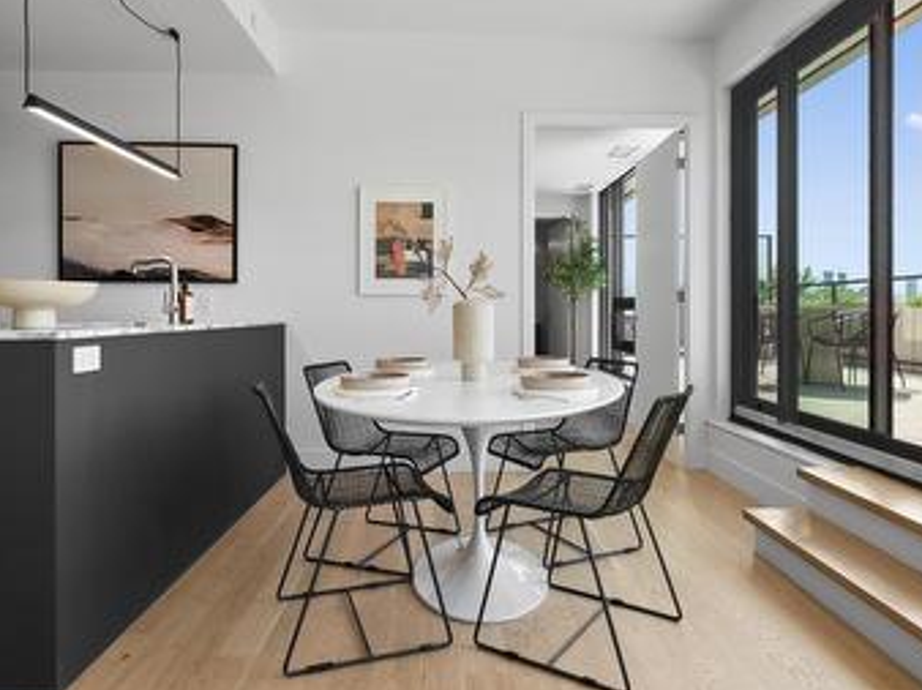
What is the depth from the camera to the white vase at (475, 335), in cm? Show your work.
Opposite edges: (473, 298), (473, 381)
Physical size across the line of sight ≈ 33.4 cm
Size in pixels = 381 - 298 = 83 px
Focal length ≈ 670 px
Depth = focal length * physical size / size in pixels = 670 * 33.4 / 83 = 269.6 cm
